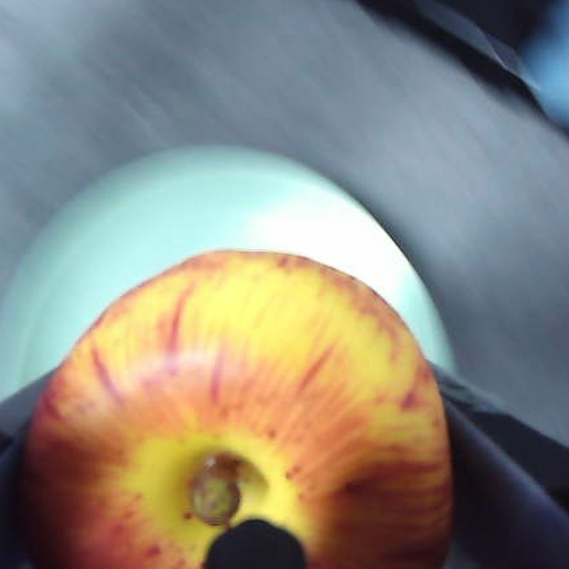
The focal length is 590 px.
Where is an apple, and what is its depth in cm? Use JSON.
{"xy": [249, 386], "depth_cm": 8.2}
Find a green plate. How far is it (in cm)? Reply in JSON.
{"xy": [173, 205], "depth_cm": 30.3}
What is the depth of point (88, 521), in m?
0.086
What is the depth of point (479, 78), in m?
0.300
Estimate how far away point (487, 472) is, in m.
0.100
